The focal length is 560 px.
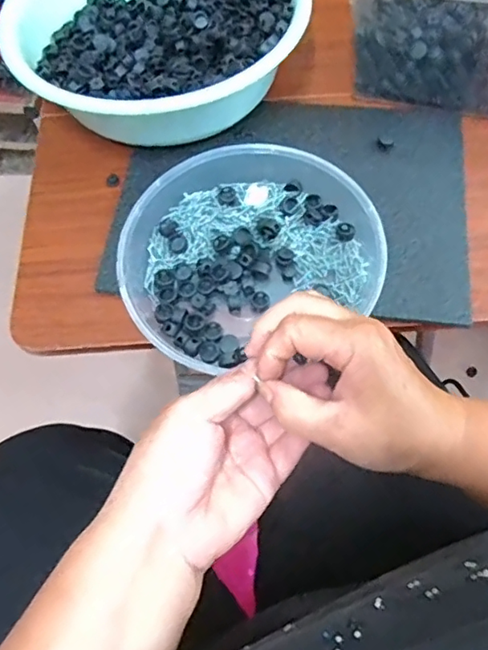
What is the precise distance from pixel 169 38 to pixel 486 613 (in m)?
0.643

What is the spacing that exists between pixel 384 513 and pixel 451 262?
0.232 m

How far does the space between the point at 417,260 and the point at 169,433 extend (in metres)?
0.319

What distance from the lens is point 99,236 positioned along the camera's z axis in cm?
58.3

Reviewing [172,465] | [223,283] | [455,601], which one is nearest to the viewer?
[455,601]

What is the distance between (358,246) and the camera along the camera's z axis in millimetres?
520

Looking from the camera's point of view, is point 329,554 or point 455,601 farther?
point 329,554

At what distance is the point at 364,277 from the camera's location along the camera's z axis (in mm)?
500

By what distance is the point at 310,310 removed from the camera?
0.328 m

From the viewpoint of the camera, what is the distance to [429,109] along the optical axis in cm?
60.7

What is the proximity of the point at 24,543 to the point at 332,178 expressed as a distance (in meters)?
0.427

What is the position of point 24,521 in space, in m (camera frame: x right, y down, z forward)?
(-0.193, 0.173, 0.508)

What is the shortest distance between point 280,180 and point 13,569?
424 mm

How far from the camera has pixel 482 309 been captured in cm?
50.1

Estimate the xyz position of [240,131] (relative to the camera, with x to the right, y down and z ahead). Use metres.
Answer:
(-0.004, -0.214, 0.612)

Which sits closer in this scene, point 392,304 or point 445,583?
point 445,583

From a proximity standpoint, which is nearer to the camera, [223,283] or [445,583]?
[445,583]

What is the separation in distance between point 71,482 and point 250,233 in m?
0.292

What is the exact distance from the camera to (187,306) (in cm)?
50.4

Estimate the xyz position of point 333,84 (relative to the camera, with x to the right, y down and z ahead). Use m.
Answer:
(0.105, -0.282, 0.644)

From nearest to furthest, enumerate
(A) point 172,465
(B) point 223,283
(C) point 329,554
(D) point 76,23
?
(A) point 172,465 → (C) point 329,554 → (B) point 223,283 → (D) point 76,23

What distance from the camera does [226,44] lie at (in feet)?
1.939

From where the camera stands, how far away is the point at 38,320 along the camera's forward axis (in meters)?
0.535
